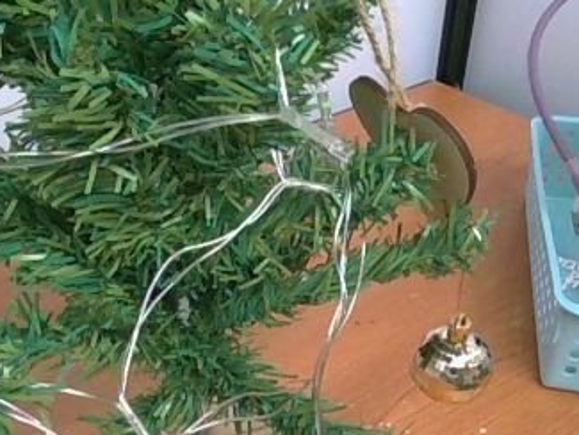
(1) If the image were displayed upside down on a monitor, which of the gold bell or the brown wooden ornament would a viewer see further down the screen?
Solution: the brown wooden ornament
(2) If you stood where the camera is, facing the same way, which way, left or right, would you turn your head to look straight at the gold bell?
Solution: right
